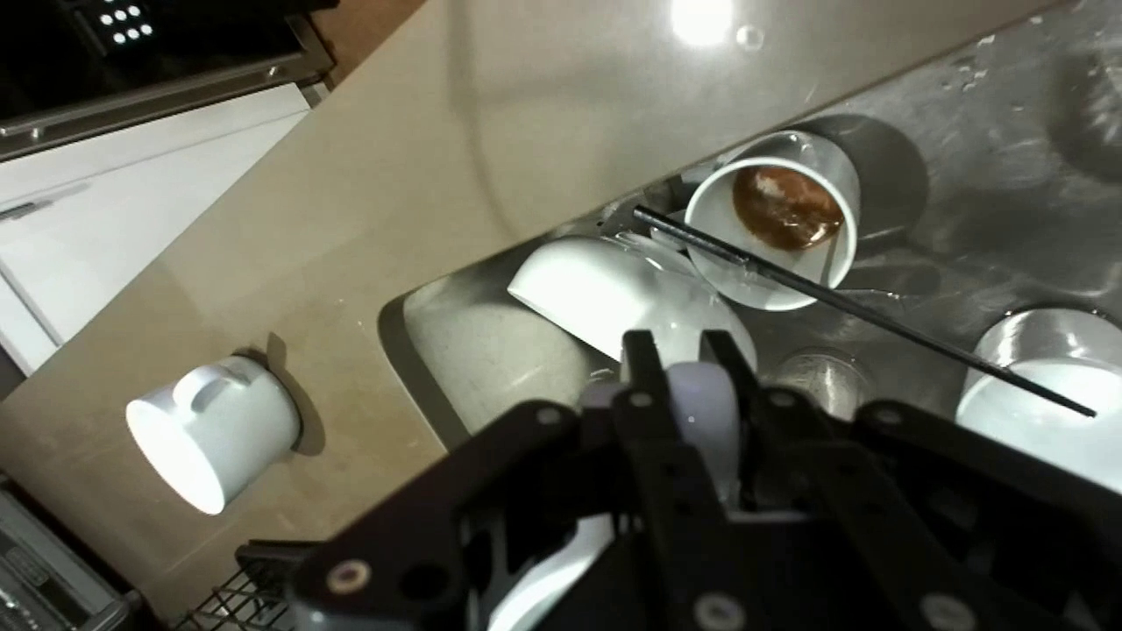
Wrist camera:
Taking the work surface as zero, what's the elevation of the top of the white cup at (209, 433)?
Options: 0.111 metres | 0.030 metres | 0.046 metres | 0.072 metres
0.072 metres
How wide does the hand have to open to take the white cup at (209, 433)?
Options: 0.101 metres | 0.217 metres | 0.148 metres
0.101 metres
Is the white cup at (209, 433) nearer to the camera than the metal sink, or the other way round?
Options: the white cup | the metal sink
the metal sink
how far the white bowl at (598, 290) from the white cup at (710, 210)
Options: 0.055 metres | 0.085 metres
0.085 metres
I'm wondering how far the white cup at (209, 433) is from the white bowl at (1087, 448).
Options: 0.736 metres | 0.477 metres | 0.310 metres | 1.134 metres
0.477 metres
